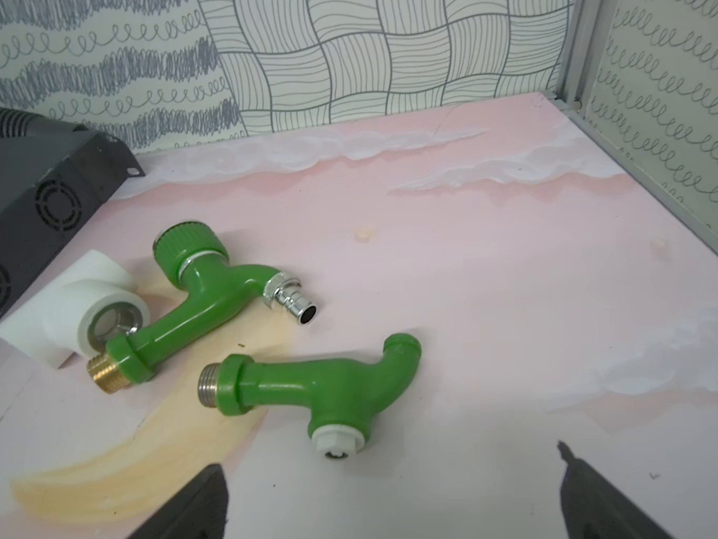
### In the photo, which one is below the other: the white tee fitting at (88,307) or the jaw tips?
the jaw tips

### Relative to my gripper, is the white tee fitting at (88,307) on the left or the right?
left

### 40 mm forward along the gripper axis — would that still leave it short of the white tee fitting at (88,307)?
yes

